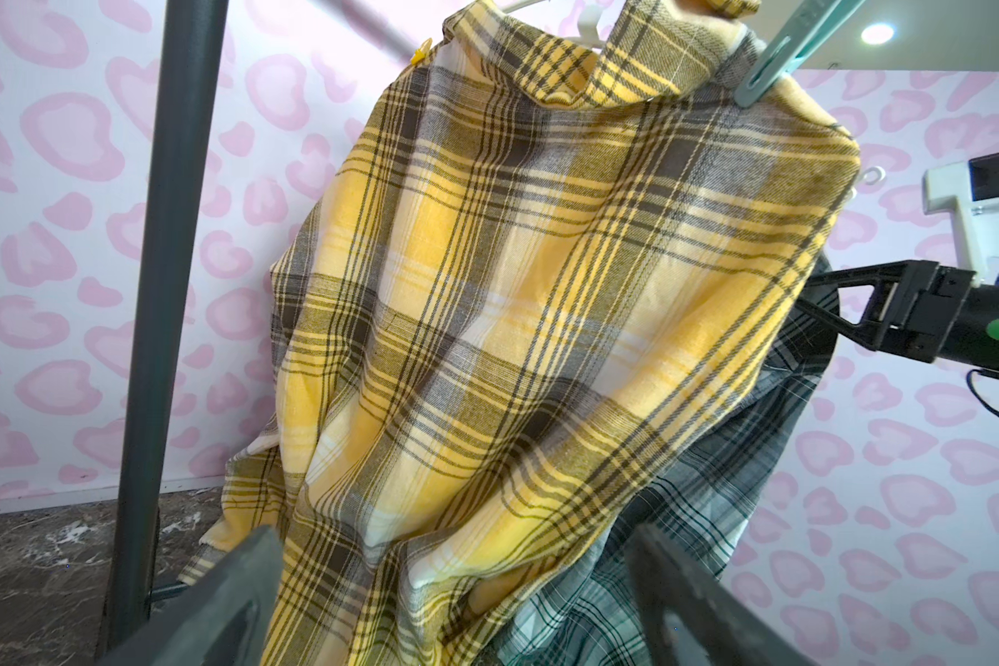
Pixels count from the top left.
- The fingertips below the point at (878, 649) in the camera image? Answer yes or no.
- no
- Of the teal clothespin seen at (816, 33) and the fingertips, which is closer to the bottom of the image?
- the fingertips
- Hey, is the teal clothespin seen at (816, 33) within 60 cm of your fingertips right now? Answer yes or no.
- yes
